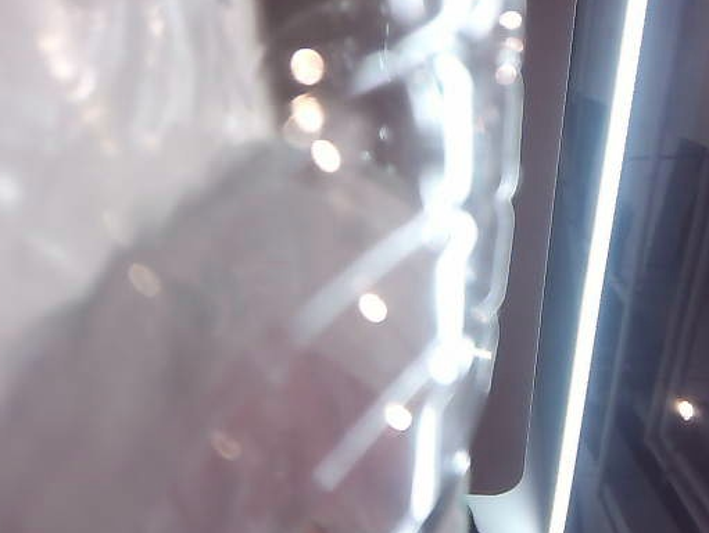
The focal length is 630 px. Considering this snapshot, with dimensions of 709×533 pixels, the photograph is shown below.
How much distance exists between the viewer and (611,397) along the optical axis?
3.667 m

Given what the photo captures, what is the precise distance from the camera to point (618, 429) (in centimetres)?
369.6

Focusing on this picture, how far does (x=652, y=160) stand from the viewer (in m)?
3.302

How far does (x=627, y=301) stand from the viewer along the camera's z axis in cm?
354.3
